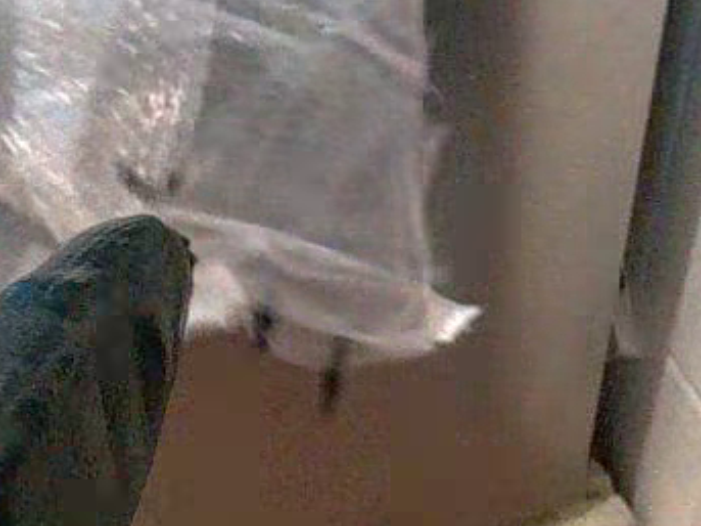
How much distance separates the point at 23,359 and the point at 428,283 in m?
0.580

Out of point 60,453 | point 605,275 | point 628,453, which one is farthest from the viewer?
point 628,453

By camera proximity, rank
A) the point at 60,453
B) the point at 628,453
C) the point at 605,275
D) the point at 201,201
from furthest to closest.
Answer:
the point at 628,453 > the point at 605,275 > the point at 201,201 > the point at 60,453

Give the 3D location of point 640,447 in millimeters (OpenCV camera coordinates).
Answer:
(308, 194, 875)

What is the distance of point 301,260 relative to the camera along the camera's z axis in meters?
0.544

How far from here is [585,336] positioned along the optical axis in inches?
28.84

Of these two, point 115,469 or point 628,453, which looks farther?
point 628,453

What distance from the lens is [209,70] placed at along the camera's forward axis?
1.506 feet

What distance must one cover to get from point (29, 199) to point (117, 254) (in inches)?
17.30

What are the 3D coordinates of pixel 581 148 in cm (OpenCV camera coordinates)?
(17.4, -8.6, 61.1)

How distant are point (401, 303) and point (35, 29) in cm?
30.2

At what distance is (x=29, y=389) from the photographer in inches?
2.60

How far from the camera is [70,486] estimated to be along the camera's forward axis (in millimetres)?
71

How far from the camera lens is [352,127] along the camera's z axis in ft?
1.734

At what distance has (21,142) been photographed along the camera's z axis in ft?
1.458

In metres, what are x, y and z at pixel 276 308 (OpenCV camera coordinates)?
(-0.048, 0.029, 0.555)

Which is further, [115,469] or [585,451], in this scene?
[585,451]

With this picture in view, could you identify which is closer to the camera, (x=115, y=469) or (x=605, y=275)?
(x=115, y=469)

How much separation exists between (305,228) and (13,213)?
0.179m

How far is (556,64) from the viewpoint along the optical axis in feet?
1.865

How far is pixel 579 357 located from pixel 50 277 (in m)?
0.712

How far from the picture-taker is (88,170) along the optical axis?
0.449 metres

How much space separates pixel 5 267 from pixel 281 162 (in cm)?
18.7
